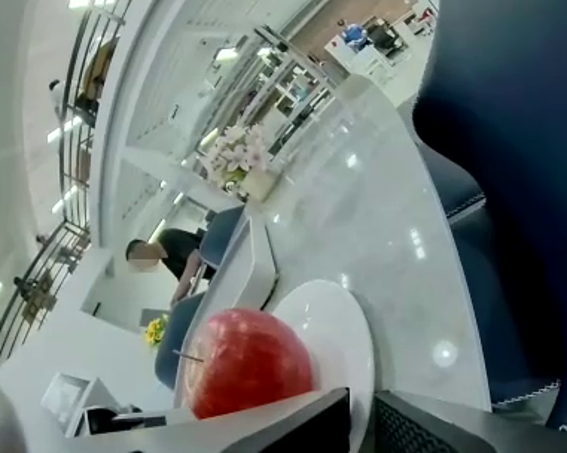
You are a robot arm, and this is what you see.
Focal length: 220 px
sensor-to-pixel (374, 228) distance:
0.170 metres
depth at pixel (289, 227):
0.352 metres
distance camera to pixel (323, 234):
0.242 metres
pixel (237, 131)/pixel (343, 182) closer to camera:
pixel (343, 182)
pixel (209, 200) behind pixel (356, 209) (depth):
2.456 metres
